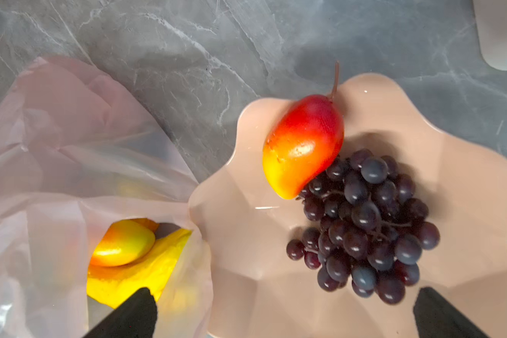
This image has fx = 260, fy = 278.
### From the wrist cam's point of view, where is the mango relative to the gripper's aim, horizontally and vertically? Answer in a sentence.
The end effector points straight at the mango after shifting 0.013 metres to the right and 0.010 metres up.

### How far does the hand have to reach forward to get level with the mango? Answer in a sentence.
The gripper's remaining advance to be level with the mango is 0.103 metres.

